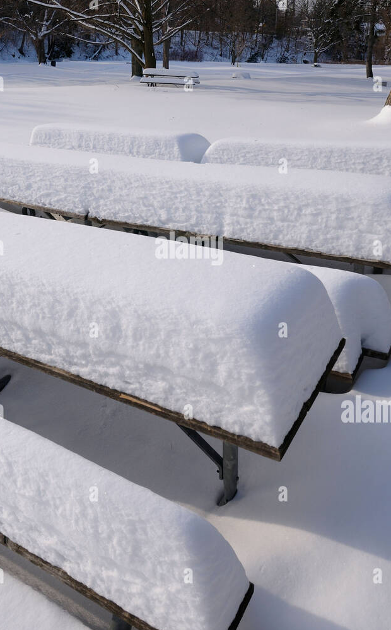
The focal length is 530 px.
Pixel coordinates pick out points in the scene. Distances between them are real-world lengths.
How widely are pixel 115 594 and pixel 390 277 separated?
332cm

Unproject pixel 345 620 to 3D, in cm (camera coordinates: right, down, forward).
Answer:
(52, 105, 192)

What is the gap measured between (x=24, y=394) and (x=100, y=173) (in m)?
1.86

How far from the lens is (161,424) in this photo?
3.01m

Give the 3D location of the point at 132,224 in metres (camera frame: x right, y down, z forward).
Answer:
(-0.48, -0.69, 4.03)

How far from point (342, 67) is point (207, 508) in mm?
44446

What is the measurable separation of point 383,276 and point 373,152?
1.22m

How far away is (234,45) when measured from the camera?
38.1 metres

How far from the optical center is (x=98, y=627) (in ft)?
6.62

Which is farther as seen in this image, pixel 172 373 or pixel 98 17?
pixel 98 17

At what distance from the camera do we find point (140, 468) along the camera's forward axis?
2.73 meters

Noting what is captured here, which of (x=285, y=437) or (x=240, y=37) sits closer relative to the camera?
(x=285, y=437)

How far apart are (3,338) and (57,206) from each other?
7.73 ft

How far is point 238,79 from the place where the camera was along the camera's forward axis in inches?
655

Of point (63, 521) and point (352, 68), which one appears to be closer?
point (63, 521)

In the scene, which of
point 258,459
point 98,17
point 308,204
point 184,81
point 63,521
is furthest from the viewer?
point 98,17

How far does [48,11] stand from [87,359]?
34.3 m

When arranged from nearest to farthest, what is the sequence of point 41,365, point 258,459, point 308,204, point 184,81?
point 41,365
point 258,459
point 308,204
point 184,81

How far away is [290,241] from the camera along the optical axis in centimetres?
354

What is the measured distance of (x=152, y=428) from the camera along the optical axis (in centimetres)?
299

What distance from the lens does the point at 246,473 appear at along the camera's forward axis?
2.59 metres

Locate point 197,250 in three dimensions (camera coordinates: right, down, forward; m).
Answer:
(0.01, -0.30, 2.41)

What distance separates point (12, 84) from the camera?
1725cm
